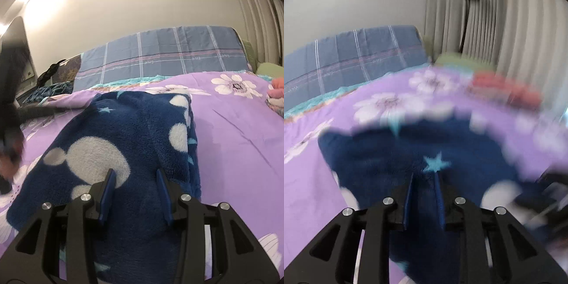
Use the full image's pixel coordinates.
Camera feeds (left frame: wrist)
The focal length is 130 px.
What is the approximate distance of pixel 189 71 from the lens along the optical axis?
2.732 feet

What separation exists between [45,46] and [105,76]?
1.242m

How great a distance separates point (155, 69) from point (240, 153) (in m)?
0.895

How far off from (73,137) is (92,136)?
0.079 ft

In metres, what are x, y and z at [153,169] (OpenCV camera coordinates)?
(0.010, 0.024, 0.117)

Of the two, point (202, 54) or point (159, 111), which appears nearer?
point (159, 111)

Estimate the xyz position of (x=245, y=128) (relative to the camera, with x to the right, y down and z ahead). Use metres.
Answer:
(0.184, -0.023, 0.187)

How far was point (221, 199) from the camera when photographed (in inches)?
4.81

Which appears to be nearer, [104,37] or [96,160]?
[96,160]

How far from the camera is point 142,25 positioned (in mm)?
880

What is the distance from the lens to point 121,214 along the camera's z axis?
89 mm

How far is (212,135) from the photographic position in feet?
0.657

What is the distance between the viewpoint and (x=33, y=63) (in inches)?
49.52

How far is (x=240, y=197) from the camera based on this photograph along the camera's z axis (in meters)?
0.114

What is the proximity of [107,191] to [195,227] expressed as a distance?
0.202 feet

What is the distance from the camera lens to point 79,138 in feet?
0.434

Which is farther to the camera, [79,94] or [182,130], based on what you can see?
[79,94]
